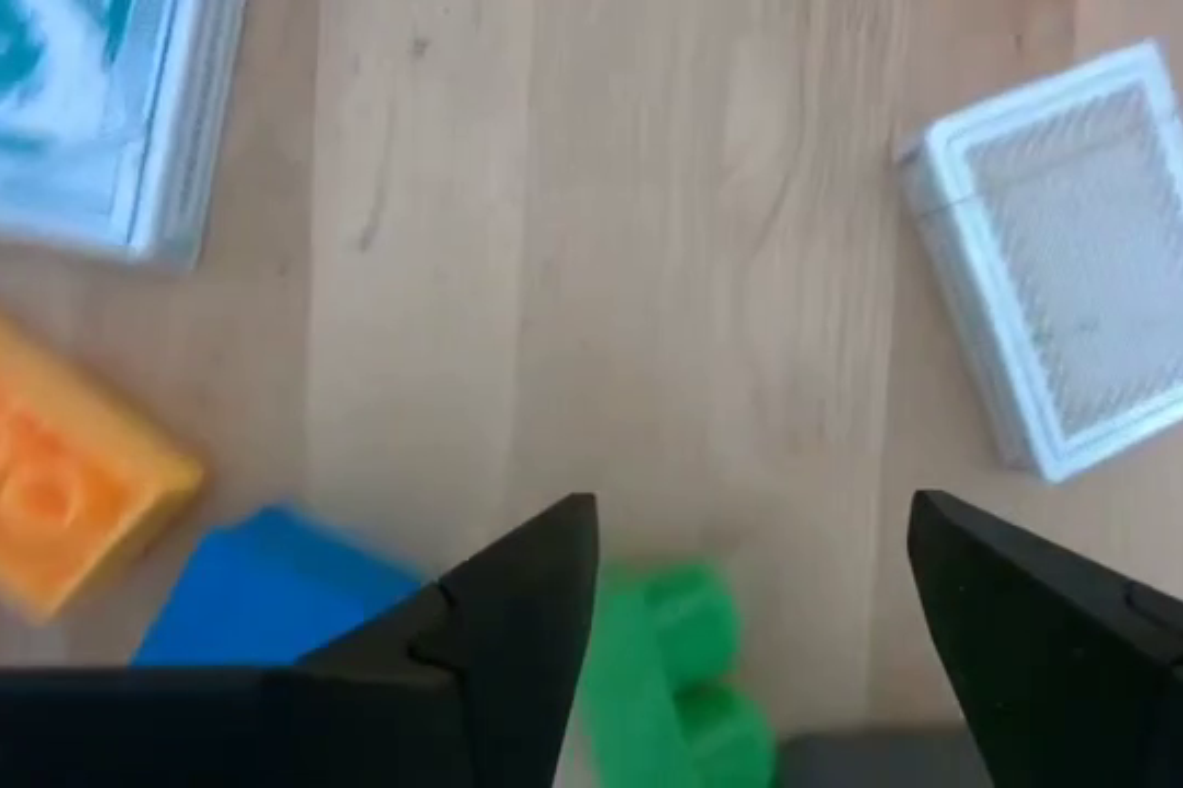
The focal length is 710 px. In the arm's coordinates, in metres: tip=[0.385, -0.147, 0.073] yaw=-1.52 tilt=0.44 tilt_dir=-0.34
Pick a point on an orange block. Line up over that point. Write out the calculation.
Orange block: pixel (55, 493)
Where the gripper would land: (678, 483)
Offset right in the image ≈ -0.124 m
Offset up in the image ≈ 0.000 m
Image right, in the arm's axes = (cos(yaw), sin(yaw)) = (cos(-1.52), sin(-1.52)) = (0.051, -0.999)
Image up, in the arm's axes = (-sin(yaw), cos(yaw)) = (0.999, 0.051)
Move = offset right * image right + offset up * image up = -0.124 * (0.051, -0.999) + 0.000 * (0.999, 0.051) = (-0.006, 0.124) m
New position = tip + move = (0.385, -0.147) + (-0.006, 0.124) = (0.379, -0.023) m
Distance to move = sqrt((-0.006)^2 + 0.124^2) = 0.124 m
Lined up to begin with (within 0.02 m)? 0.124 >= 0.02, so no
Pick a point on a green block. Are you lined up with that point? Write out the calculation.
Green block: pixel (675, 668)
Where the gripper would land: (678, 483)
Offset right in the image ≈ -0.004 m
Offset up in the image ≈ -0.038 m
Image right, in the arm's axes = (cos(yaw), sin(yaw)) = (cos(-1.52), sin(-1.52)) = (0.051, -0.999)
Image up, in the arm's axes = (-sin(yaw), cos(yaw)) = (0.999, 0.051)
Move = offset right * image right + offset up * image up = -0.004 * (0.051, -0.999) + (-0.038) * (0.999, 0.051) = (-0.038, 0.002) m
New position = tip + move = (0.385, -0.147) + (-0.038, 0.002) = (0.347, -0.145) m
Distance to move = sqrt((-0.038)^2 + 0.002^2) = 0.038 m
Lined up (within 0.02 m)? 0.038 >= 0.02, so no
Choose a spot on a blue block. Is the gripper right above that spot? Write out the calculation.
Blue block: pixel (274, 592)
Where the gripper would land: (678, 483)
Offset right in the image ≈ -0.082 m
Offset up in the image ≈ -0.018 m
Image right, in the arm's axes = (cos(yaw), sin(yaw)) = (cos(-1.52), sin(-1.52)) = (0.051, -0.999)
Image up, in the arm's axes = (-sin(yaw), cos(yaw)) = (0.999, 0.051)
Move = offset right * image right + offset up * image up = -0.082 * (0.051, -0.999) + (-0.018) * (0.999, 0.051) = (-0.022, 0.081) m
New position = tip + move = (0.385, -0.147) + (-0.022, 0.081) = (0.363, -0.066) m
Distance to move = sqrt((-0.022)^2 + 0.081^2) = 0.084 m
Lined up (within 0.02 m)? 0.084 >= 0.02, so no
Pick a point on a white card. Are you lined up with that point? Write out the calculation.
White card: pixel (1085, 252)
Where the gripper would land: (678, 483)
Offset right in the image ≈ 0.096 m
Offset up in the image ≈ 0.055 m
Image right, in the arm's axes = (cos(yaw), sin(yaw)) = (cos(-1.52), sin(-1.52)) = (0.051, -0.999)
Image up, in the arm's axes = (-sin(yaw), cos(yaw)) = (0.999, 0.051)
Move = offset right * image right + offset up * image up = 0.096 * (0.051, -0.999) + 0.055 * (0.999, 0.051) = (0.060, -0.093) m
New position = tip + move = (0.385, -0.147) + (0.060, -0.093) = (0.445, -0.240) m
Distance to move = sqrt(0.060^2 + (-0.093)^2) = 0.111 m
Lined up (within 0.02 m)? 0.111 >= 0.02, so no
